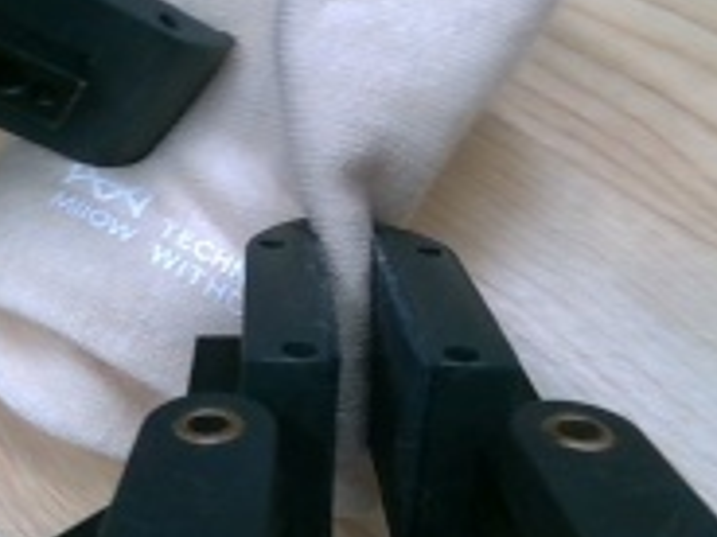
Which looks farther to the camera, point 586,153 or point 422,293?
point 586,153

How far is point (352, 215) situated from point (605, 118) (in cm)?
5.8

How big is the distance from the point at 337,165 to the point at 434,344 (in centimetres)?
2.6

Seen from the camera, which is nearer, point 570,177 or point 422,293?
point 422,293

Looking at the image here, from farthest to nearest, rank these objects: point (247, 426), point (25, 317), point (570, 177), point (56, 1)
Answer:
point (570, 177) → point (25, 317) → point (56, 1) → point (247, 426)

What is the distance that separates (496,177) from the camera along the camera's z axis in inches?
5.08

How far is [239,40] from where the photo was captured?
9.9cm

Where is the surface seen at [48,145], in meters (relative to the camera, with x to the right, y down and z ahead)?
(-0.036, -0.014, 0.096)

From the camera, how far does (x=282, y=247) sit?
0.092 metres

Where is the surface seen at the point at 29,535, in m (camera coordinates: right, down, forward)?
(-0.042, 0.034, 0.105)

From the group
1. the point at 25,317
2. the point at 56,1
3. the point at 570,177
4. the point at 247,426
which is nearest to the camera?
the point at 247,426

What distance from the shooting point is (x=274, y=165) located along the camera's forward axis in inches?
3.91

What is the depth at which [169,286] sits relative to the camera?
9.8cm

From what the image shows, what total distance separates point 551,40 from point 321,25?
2.50 inches

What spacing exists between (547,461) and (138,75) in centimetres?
5.8

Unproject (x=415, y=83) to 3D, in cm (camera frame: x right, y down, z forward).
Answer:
(0.6, -1.9, 9.0)

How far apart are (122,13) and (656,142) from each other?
0.271 ft

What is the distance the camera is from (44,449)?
110 millimetres

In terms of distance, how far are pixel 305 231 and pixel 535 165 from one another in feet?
0.156

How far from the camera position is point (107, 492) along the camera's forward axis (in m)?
0.104

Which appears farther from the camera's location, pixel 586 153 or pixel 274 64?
pixel 586 153

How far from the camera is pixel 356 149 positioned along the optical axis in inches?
3.55

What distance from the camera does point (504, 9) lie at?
9.2cm
